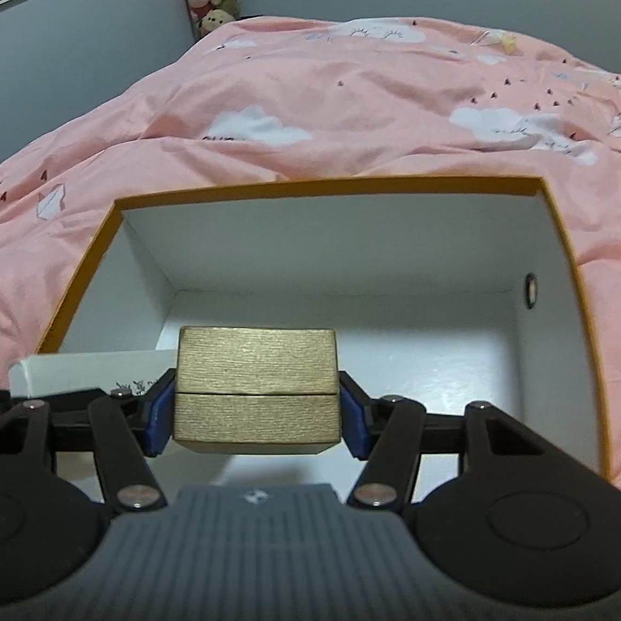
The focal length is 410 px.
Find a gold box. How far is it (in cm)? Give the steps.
Position in the image: (252, 391)
Edges: (176, 389), (338, 392)
Apparent size = sqrt((338 - 176)^2 + (392 - 389)^2) = 162 px
Real size: about 5.2 cm
Distance = focal length * real size / apparent size = 410 * 5.2 / 162 = 13.2 cm
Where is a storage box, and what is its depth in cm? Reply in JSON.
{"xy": [449, 291], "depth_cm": 28.3}
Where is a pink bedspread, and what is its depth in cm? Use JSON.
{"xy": [269, 98], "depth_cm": 48.8}
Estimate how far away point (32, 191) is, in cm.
49.0
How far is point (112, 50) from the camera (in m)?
1.486
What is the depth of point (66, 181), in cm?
47.8
